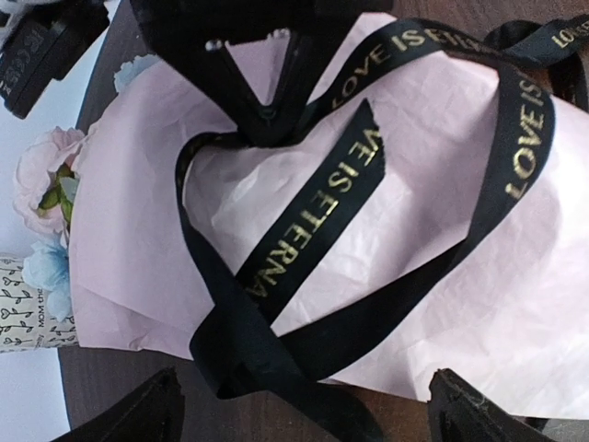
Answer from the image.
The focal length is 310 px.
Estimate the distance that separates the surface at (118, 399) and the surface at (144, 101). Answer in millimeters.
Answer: Roughly 268 mm.
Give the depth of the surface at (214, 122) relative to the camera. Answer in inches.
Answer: Around 5.2 in.
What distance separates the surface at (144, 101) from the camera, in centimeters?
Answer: The depth is 13.6 cm.
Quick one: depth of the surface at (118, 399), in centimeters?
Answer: Roughly 23.4 cm.
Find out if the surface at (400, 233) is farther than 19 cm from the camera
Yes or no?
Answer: No
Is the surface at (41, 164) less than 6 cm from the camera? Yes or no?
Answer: No
